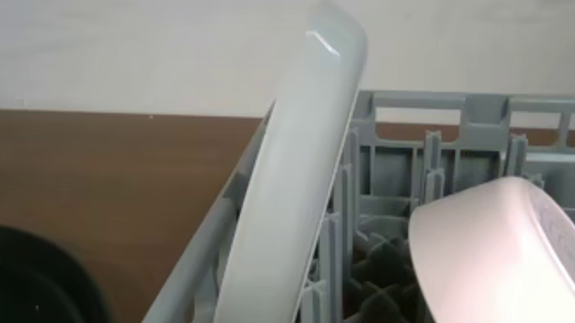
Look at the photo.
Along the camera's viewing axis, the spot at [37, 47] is 67.4 centimeters out.
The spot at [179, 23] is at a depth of 62.6 centimeters.
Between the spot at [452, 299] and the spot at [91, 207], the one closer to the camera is the spot at [452, 299].
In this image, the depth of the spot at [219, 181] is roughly 52.7 centimeters.
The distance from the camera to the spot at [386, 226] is 41.6 centimeters.
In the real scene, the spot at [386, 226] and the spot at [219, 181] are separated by 17.8 centimeters, point to point.
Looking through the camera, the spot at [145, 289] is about 39.1 centimeters away.
